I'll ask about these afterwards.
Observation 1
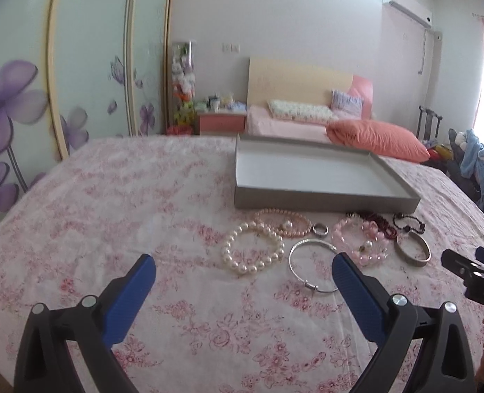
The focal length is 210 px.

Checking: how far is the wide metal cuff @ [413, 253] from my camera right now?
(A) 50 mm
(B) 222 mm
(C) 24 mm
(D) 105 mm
(B) 222 mm

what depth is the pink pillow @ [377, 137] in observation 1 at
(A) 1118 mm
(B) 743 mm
(A) 1118 mm

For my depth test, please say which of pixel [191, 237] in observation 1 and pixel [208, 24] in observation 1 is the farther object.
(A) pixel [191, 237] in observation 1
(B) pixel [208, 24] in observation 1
(B) pixel [208, 24] in observation 1

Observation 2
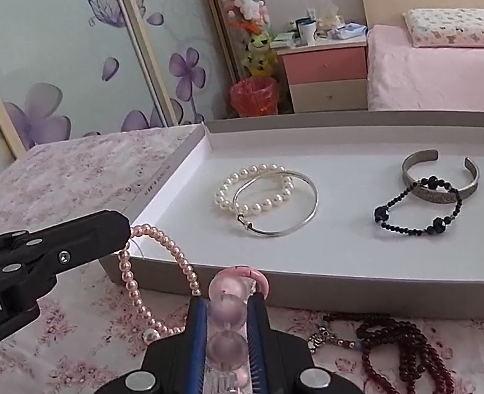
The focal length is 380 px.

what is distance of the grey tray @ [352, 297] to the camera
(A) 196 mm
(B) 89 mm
(A) 196 mm

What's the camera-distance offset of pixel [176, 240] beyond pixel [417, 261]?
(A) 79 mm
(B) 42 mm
(A) 79 mm

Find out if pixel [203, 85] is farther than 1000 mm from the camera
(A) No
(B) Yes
(B) Yes

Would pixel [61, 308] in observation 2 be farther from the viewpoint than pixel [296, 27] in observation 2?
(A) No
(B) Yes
(A) No

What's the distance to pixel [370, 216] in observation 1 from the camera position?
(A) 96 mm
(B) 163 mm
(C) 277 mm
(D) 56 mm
(C) 277 mm

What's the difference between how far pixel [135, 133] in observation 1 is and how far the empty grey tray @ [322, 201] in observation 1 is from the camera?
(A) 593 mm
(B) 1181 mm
(B) 1181 mm

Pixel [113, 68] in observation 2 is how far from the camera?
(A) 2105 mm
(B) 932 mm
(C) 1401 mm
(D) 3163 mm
(C) 1401 mm

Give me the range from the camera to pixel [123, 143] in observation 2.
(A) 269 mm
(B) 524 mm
(B) 524 mm

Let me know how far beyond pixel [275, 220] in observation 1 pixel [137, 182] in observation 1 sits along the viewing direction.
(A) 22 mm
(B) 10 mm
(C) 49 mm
(C) 49 mm

